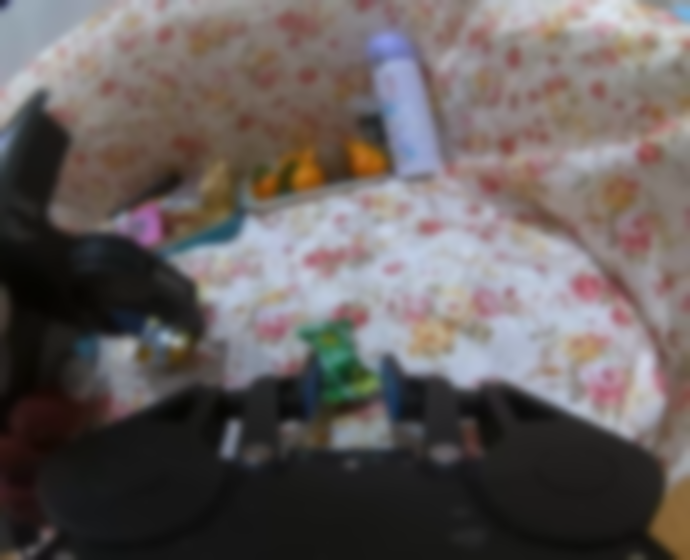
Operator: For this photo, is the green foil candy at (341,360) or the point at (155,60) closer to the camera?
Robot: The green foil candy at (341,360).
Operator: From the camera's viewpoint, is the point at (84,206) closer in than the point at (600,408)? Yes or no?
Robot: No.
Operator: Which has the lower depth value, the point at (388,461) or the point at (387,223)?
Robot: The point at (388,461).
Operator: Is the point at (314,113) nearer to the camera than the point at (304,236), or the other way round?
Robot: The point at (304,236).
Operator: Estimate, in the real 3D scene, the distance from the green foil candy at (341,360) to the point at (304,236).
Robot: 19.4 centimetres.
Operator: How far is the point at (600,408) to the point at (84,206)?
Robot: 70.4 centimetres.
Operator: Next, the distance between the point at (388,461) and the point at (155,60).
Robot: 50.0 centimetres.
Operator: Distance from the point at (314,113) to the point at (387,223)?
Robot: 24.4 centimetres.
